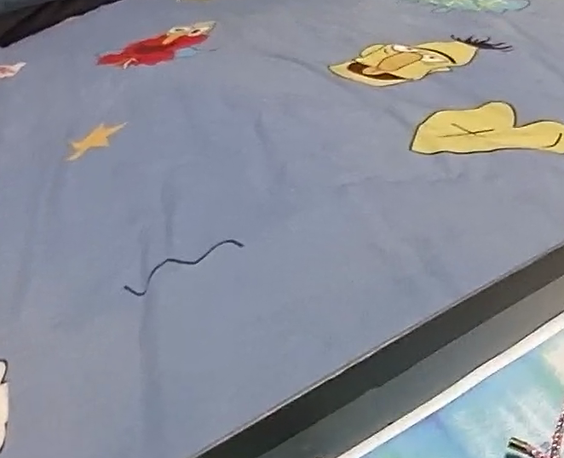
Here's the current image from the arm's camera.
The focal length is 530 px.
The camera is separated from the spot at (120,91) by 44.6 centimeters.
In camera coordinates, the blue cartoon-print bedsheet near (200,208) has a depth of 26.8 centimeters.
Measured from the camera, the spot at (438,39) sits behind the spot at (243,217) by 17.9 centimeters.
